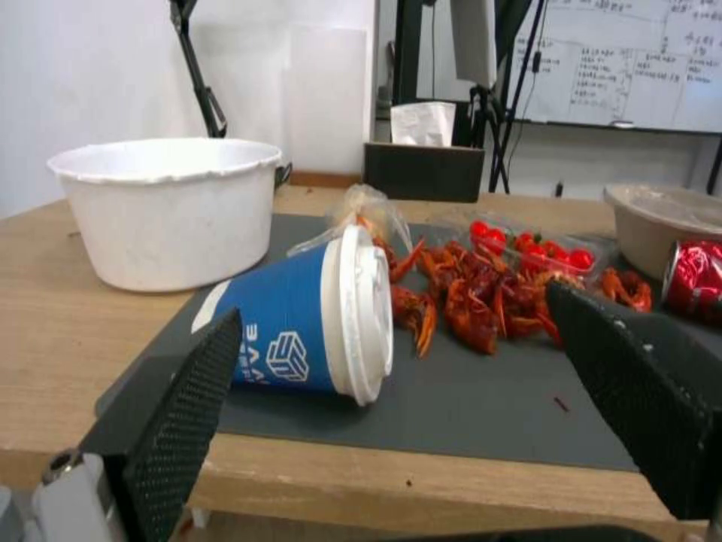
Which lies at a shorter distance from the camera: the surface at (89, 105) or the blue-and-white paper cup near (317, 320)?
It's the blue-and-white paper cup near (317, 320).
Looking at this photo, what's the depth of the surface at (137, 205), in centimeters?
Close to 31.4 centimeters.
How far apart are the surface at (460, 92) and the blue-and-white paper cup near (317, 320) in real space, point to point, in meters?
2.470 meters or so.
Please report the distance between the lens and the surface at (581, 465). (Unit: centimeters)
I'd estimate 21.2 centimeters.
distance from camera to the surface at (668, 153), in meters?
Close to 2.607 meters.
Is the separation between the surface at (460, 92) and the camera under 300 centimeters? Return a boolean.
true
